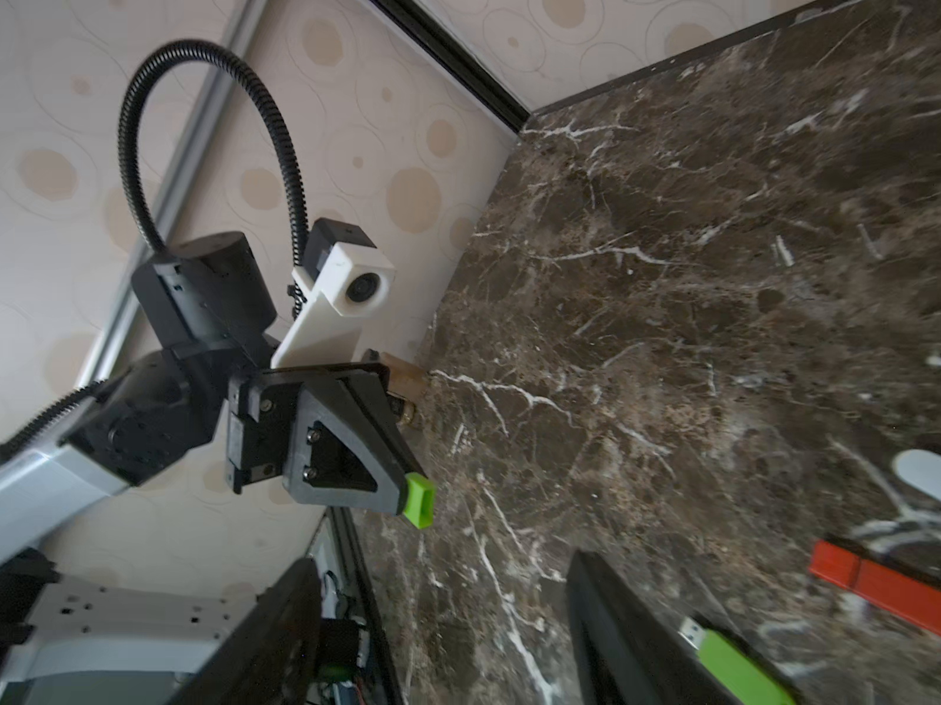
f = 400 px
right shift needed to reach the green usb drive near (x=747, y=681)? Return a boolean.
true
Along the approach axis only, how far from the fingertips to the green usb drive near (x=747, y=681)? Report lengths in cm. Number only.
5.3
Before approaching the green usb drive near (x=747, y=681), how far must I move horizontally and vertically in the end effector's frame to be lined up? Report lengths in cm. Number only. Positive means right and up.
[15.9, -15.2]
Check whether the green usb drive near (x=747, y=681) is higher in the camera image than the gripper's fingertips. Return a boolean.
false
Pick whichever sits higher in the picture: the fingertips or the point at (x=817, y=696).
the fingertips
